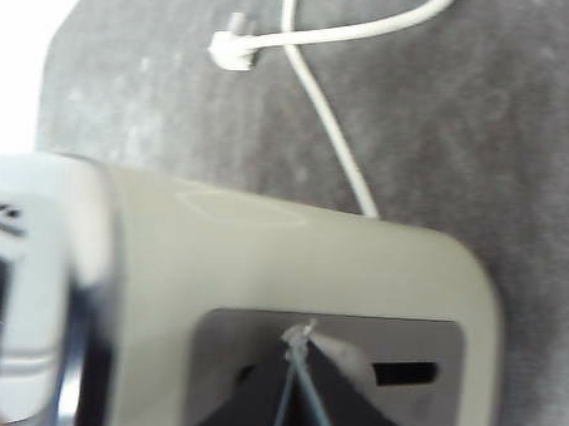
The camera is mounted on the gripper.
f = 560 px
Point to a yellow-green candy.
not in this picture

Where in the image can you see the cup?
cup not visible

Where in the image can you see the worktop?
(559, 130)

